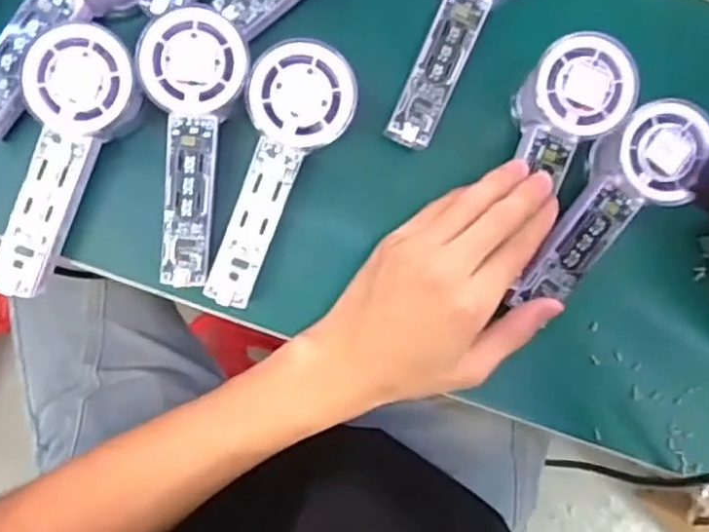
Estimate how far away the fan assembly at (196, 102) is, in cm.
39.6
